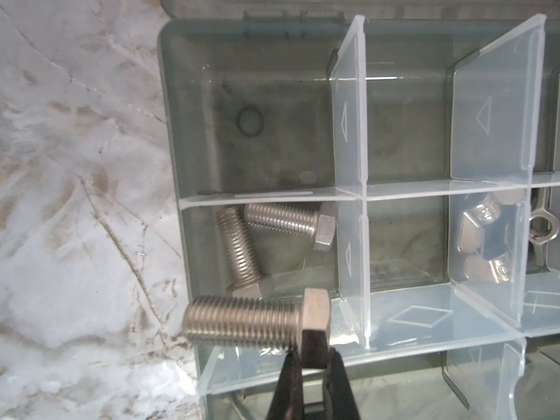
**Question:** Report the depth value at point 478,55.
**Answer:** 12.5 cm

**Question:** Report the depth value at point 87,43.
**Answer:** 15.9 cm

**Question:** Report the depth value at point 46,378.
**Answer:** 18.1 cm

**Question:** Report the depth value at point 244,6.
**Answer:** 15.4 cm

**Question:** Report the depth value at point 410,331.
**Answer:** 12.2 cm

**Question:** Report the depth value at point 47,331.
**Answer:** 17.7 cm

